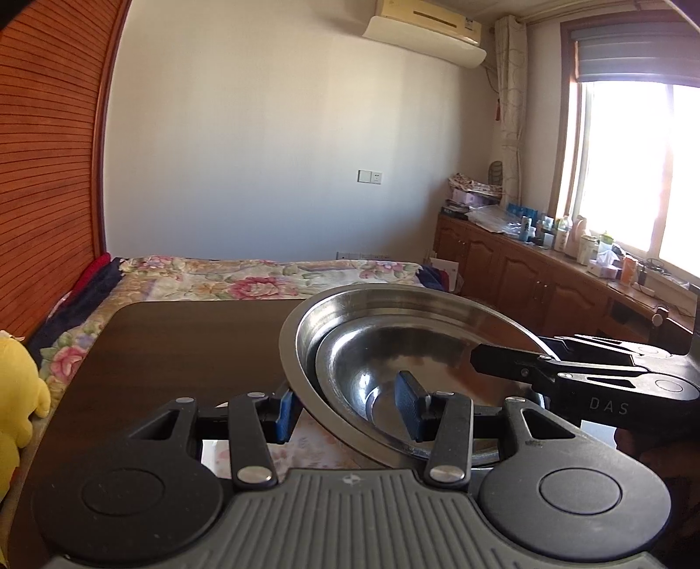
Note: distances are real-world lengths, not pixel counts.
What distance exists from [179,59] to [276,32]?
646 mm

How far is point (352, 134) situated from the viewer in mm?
1948

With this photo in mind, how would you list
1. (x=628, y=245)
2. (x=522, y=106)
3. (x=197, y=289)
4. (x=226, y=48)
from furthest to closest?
(x=522, y=106) → (x=226, y=48) → (x=628, y=245) → (x=197, y=289)

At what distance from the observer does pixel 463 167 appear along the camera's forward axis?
7.295 ft

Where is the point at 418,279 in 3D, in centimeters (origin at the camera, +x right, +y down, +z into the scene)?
(29.6, -11.7, 146.8)

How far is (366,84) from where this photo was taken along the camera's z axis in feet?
5.966

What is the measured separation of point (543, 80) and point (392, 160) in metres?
1.270

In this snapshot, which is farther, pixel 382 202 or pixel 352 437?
pixel 382 202

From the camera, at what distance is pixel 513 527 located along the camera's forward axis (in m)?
0.043

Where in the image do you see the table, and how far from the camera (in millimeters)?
(175, 341), 369 millimeters

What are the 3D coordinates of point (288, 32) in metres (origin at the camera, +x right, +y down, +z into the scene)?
(-0.416, -1.760, 1.527)

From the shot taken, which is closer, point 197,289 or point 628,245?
point 197,289

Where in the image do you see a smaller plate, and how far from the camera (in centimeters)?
[376, 368], 20.0 centimeters

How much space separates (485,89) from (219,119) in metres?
1.961

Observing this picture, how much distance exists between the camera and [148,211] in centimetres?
176.7

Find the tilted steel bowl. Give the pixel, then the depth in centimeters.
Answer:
(306, 324), 17.0 centimeters

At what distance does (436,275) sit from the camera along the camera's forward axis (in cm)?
153.7

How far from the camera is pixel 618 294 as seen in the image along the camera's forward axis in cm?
99.4

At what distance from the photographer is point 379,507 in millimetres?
52

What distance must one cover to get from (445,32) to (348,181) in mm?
1306
